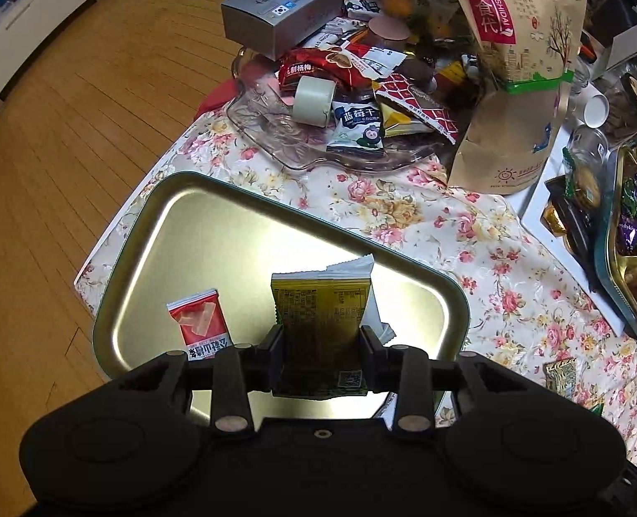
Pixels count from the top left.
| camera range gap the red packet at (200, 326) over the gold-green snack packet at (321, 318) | 9.9 centimeters |
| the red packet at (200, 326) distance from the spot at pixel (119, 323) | 9.1 centimeters |
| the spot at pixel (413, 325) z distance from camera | 25.4 centimeters |
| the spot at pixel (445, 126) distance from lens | 24.4 centimeters |
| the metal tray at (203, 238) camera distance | 26.3 centimeters |
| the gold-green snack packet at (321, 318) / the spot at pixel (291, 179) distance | 16.2 centimeters |
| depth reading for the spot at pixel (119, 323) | 24.5 centimeters |
